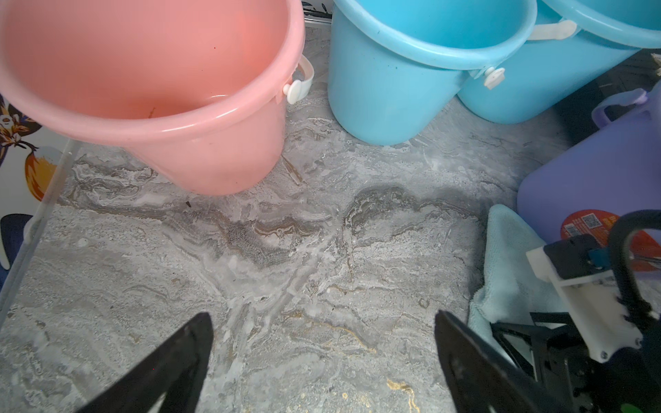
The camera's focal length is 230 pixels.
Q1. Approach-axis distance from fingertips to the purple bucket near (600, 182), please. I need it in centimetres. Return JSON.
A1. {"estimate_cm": 15}

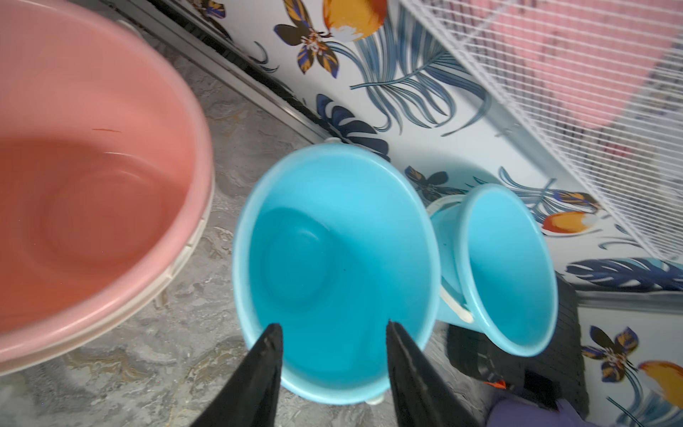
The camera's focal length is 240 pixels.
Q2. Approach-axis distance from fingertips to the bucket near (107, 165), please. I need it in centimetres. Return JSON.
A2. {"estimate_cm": 21}

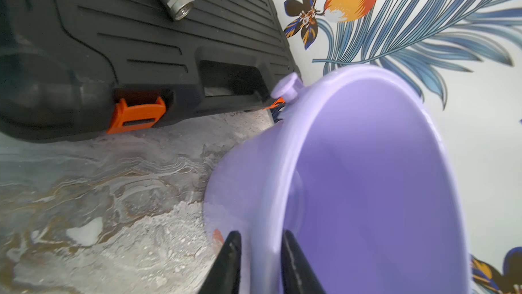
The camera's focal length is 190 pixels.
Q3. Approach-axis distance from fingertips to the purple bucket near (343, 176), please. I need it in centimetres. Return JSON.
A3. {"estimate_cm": 10}

